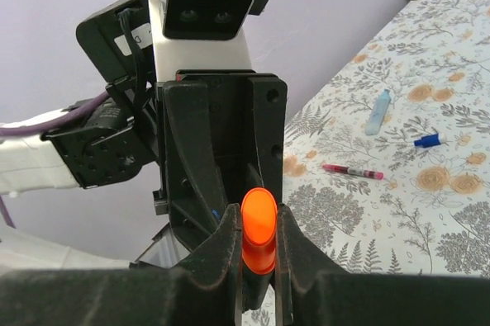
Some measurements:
What distance lies between the bright orange cap at pixel (259, 205) and the tips of the gripper?
0.7 inches.

